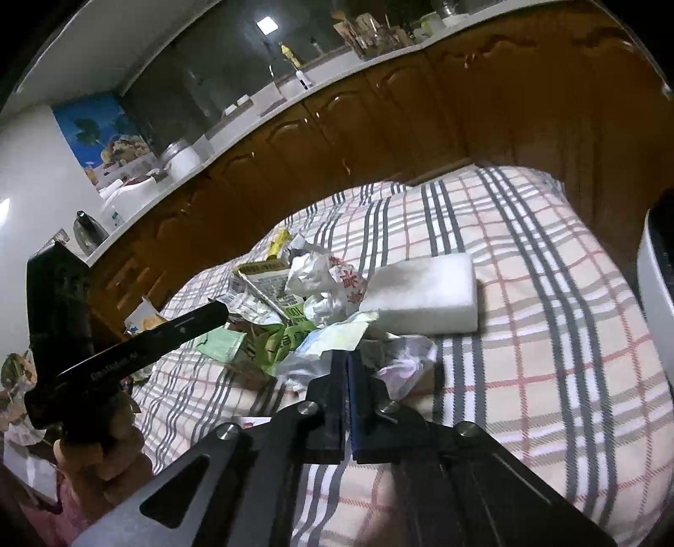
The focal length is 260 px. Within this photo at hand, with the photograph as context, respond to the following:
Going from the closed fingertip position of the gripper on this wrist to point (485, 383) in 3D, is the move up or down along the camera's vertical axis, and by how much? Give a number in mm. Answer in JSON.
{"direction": "down", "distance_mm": 19}

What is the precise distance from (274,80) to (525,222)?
1.912m

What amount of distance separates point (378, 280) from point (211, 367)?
234mm

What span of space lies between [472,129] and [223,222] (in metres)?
1.422

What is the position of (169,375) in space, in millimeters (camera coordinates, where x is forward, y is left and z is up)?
(331, 277, -139)

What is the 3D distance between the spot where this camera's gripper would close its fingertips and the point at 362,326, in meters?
0.021

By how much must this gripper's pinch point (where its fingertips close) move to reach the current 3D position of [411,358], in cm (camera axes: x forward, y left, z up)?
(0.5, -3.6, -0.1)

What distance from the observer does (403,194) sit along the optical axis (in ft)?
1.074

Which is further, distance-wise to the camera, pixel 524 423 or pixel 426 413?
pixel 426 413

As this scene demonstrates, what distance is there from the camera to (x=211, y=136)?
1596 millimetres

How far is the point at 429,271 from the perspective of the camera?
6.74 inches

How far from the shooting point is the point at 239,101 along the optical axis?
58.63 inches

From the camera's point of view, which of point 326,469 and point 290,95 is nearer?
point 326,469

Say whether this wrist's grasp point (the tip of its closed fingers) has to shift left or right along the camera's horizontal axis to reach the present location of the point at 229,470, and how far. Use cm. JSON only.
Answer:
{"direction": "left", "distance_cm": 3.1}

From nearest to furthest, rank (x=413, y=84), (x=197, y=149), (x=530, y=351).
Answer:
(x=530, y=351) < (x=413, y=84) < (x=197, y=149)

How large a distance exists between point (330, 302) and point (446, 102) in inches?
56.28

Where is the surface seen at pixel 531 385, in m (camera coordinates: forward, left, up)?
(0.110, -0.106, -0.054)

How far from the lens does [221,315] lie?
0.176 m

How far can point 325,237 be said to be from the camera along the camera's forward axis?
349 mm

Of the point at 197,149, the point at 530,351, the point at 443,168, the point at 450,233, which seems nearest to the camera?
the point at 530,351

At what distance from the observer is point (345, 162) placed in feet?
4.254

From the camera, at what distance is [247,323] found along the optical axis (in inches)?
8.14

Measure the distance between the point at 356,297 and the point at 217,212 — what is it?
139.7 cm

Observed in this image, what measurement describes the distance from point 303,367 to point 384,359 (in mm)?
44

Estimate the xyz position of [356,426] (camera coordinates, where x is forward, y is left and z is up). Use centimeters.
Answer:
(7.2, -0.4, -4.2)

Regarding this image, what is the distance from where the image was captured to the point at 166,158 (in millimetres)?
1281

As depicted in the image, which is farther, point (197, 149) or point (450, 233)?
point (197, 149)
